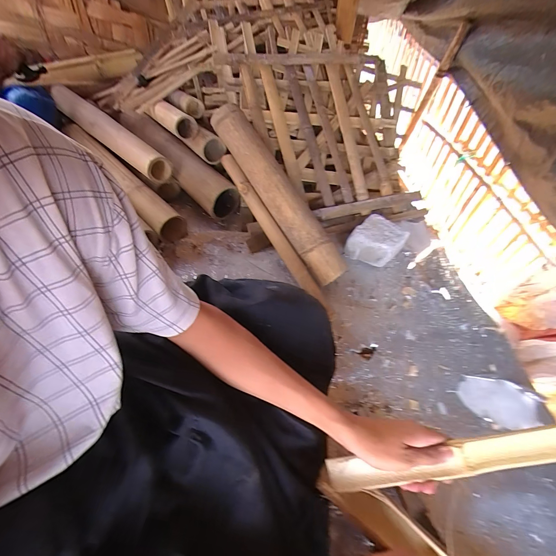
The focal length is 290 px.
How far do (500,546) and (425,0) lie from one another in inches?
101.53

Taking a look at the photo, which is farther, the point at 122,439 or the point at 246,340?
the point at 246,340

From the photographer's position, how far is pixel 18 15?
3.489ft

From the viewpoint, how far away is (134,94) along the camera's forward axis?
92.7cm

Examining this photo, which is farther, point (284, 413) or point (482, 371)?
point (482, 371)

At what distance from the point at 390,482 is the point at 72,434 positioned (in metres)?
0.393

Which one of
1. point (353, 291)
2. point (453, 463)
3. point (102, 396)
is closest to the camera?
point (102, 396)

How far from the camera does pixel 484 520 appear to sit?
1.595 feet

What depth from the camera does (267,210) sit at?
731 mm

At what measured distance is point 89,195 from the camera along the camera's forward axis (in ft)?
0.790

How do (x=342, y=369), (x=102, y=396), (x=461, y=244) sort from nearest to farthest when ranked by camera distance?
1. (x=102, y=396)
2. (x=342, y=369)
3. (x=461, y=244)

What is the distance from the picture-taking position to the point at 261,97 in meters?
0.860

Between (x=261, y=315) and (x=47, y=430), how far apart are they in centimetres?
29.1

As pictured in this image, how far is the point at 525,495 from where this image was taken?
1.667 feet

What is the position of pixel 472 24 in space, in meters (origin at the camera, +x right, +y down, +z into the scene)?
(1.031, -1.338, 1.496)

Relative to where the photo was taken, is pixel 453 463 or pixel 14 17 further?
pixel 14 17

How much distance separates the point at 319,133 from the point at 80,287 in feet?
2.669

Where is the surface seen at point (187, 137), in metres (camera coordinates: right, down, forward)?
(-0.253, -0.398, 0.827)

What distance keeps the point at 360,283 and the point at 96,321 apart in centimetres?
60.9

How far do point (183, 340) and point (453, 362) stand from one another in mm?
582

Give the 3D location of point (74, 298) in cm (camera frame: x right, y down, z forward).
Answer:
(-17.3, 1.7, 25.5)

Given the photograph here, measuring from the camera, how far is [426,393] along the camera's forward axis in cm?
60.8

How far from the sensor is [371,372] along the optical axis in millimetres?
626
